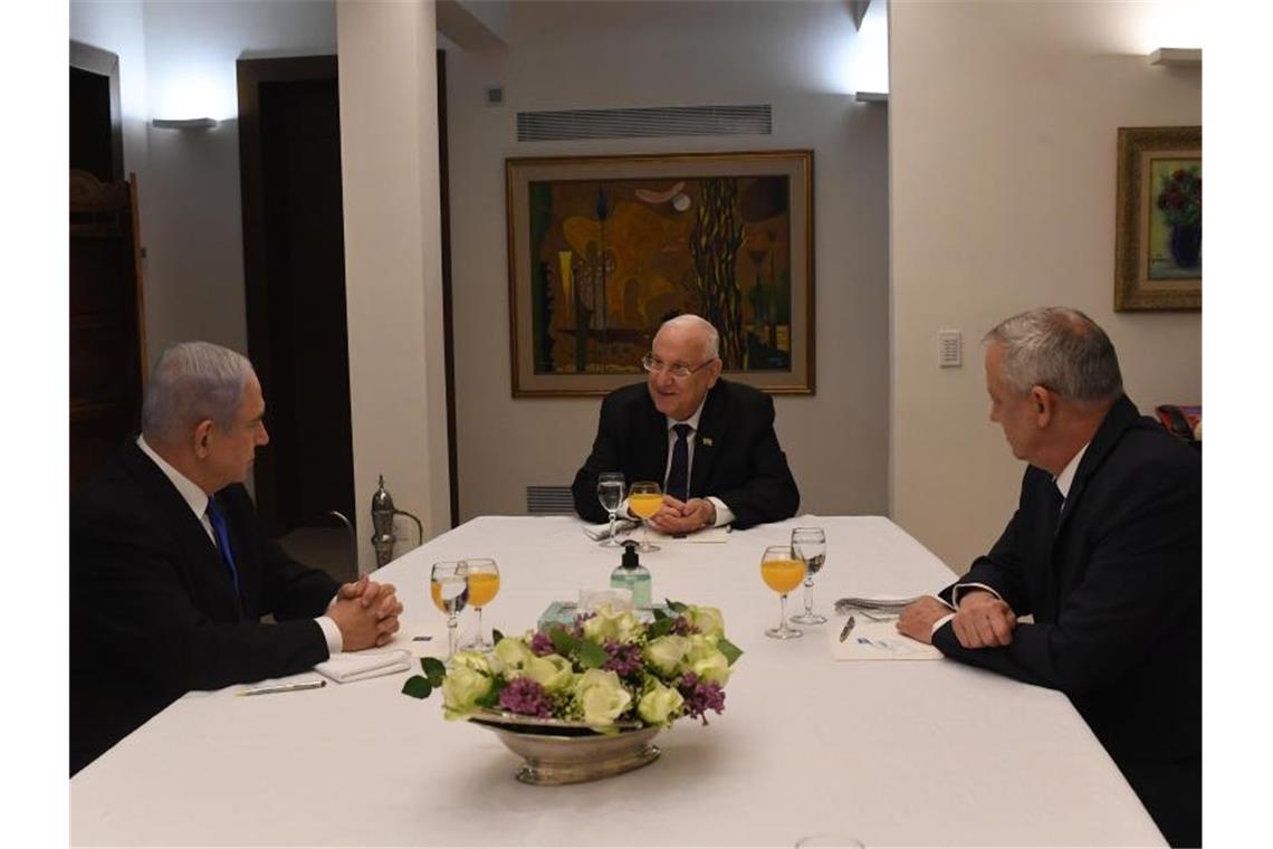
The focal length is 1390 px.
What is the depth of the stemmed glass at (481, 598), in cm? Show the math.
Opposite edges: (480, 557), (483, 648)
True size parallel to the image plane ≈ 16.2 cm
Apparent size = √((483 - 480)² + (648 - 557)²) = 91 px
Depth = focal length × true size / apparent size = 1390 × 16.2 / 91 = 247.5 cm
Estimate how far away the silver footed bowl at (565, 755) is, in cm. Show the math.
Opposite edges: (468, 721), (658, 736)
True size parallel to the image plane ≈ 24.0 cm
Apparent size = √((658 - 468)² + (736 - 721)²) = 191 px
Depth = focal length × true size / apparent size = 1390 × 24.0 / 191 = 174.7 cm
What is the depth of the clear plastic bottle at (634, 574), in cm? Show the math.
Opposite edges: (622, 544), (649, 606)
True size parallel to the image plane ≈ 13.8 cm
Apparent size = √((649 - 622)² + (606 - 544)²) = 68 px
Depth = focal length × true size / apparent size = 1390 × 13.8 / 68 = 282.1 cm
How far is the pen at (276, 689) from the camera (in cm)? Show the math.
Opposite edges: (237, 694), (327, 683)
True size parallel to the image plane ≈ 14.7 cm
Apparent size = √((327 - 237)² + (694 - 683)²) = 91 px
Depth = focal length × true size / apparent size = 1390 × 14.7 / 91 = 224.5 cm
